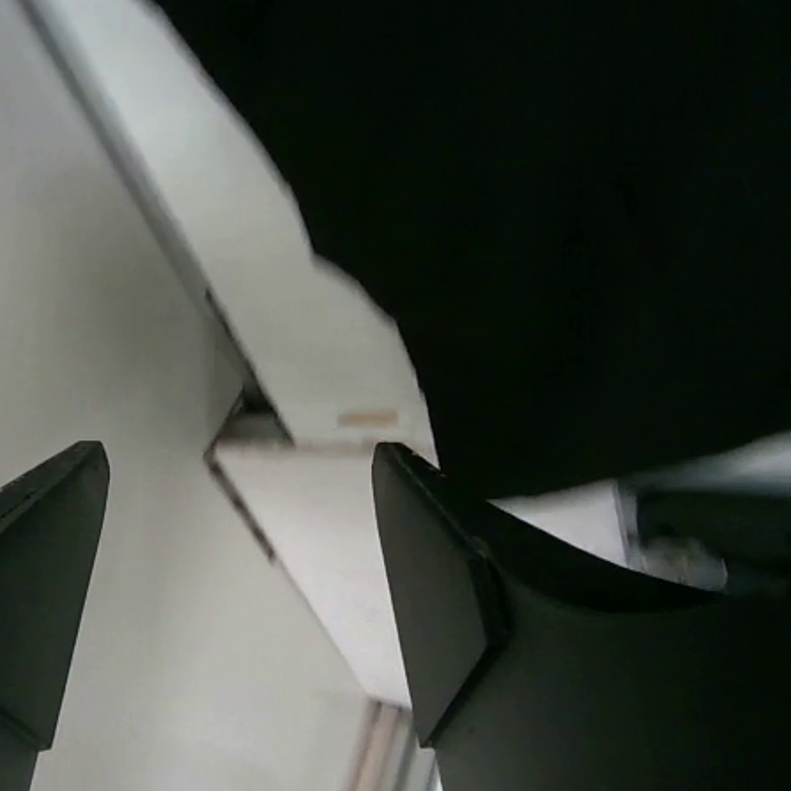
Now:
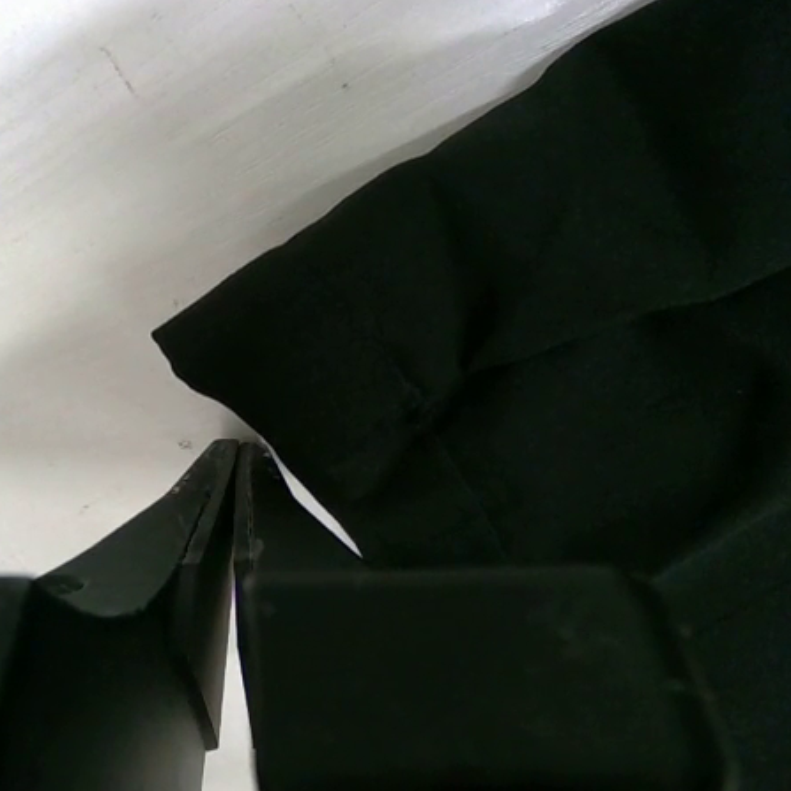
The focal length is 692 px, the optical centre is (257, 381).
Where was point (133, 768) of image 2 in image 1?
on the gripper
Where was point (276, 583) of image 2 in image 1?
on the gripper
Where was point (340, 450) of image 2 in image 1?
moved
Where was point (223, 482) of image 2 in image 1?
on the gripper
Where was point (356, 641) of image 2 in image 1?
on the gripper
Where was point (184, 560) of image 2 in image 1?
on the gripper
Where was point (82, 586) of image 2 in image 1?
on the gripper
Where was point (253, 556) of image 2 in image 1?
on the gripper
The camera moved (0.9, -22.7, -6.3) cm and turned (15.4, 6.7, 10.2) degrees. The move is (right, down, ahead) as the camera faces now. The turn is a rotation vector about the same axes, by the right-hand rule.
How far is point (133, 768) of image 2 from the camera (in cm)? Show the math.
Same point in image 1: it moves with the camera, so can't triangulate
Depth by eye ~ 5.8 cm
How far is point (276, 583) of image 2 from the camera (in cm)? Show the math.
Same point in image 1: it moves with the camera, so can't triangulate
Depth by eye ~ 3.3 cm
